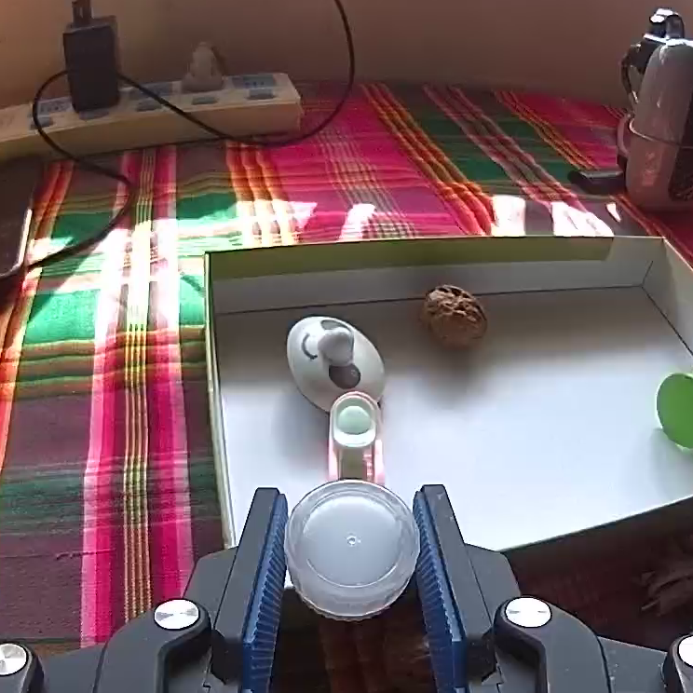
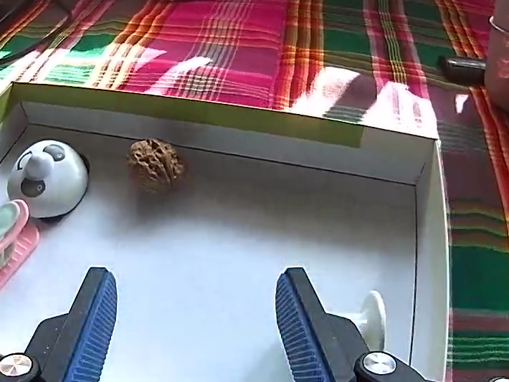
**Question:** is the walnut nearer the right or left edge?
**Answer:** Left

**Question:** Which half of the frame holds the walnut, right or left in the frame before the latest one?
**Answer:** Right

